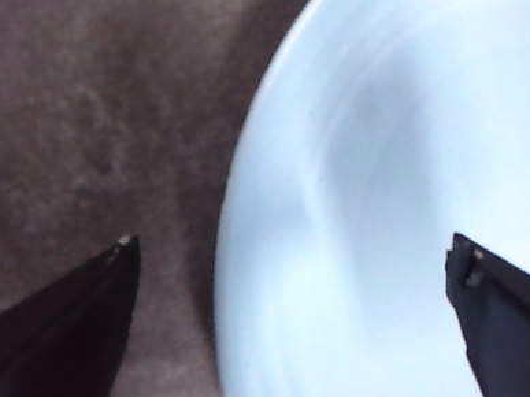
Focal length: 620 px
For the tool to point directly at the plate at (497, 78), does it move up or down in the camera picture?
Answer:
Up.
If the gripper were to line up with the plate, would it shift left or right?
Answer:
Right.
Robot self-check: advance 0.03 meters in gripper direction; still short of the plate?
Answer:
Yes.
